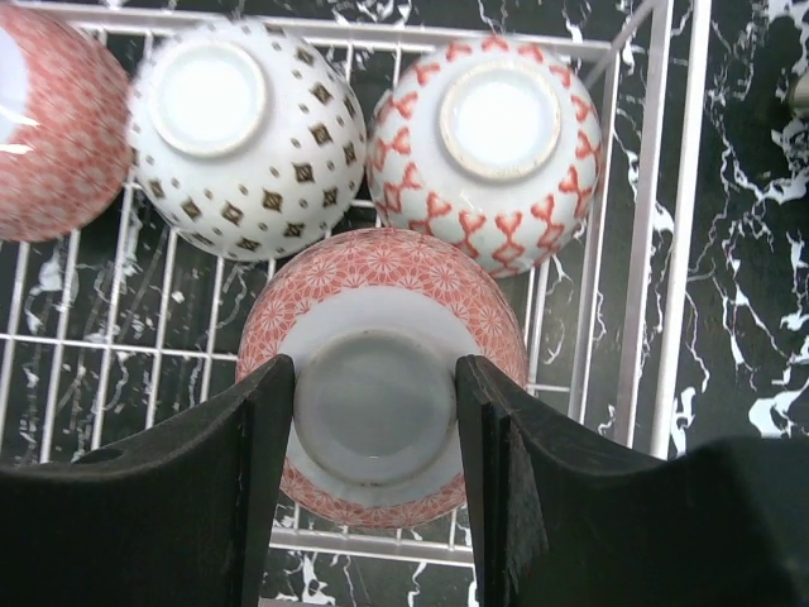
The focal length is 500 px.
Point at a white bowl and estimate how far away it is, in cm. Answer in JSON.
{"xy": [248, 127], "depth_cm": 19.7}
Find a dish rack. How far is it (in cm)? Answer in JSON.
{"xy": [103, 22], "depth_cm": 25.6}
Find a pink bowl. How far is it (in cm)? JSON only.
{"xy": [66, 154], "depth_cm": 22.4}
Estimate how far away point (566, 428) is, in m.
0.09
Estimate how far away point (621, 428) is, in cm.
18.5
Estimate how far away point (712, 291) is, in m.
0.29
